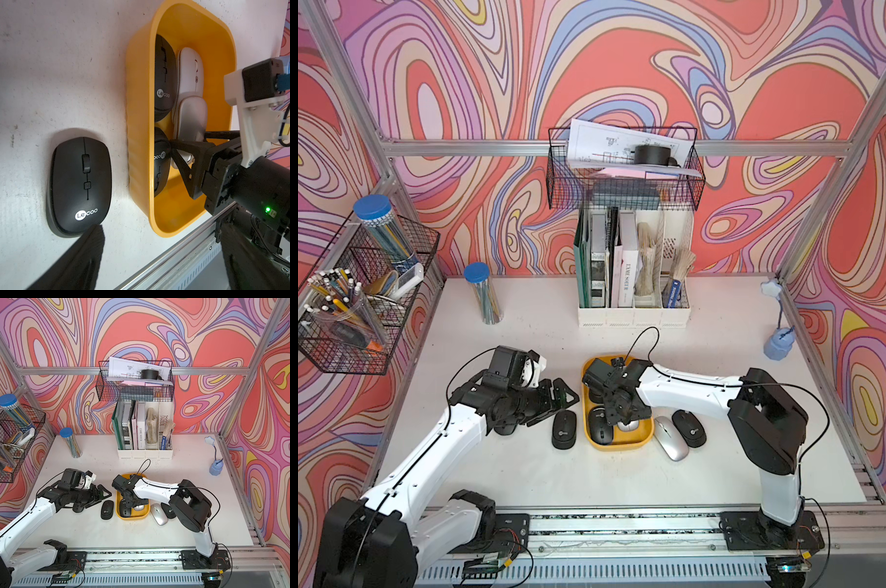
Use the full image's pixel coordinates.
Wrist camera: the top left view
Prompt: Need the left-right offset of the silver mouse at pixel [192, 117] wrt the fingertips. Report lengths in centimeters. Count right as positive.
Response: +4.7

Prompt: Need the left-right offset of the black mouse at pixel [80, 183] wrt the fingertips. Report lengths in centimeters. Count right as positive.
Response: -7.5

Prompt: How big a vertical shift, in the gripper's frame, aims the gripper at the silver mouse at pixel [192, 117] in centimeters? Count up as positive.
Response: +1.0

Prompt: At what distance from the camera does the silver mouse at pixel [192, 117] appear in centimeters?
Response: 24.1

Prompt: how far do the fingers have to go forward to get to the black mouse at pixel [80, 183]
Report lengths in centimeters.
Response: 5.7

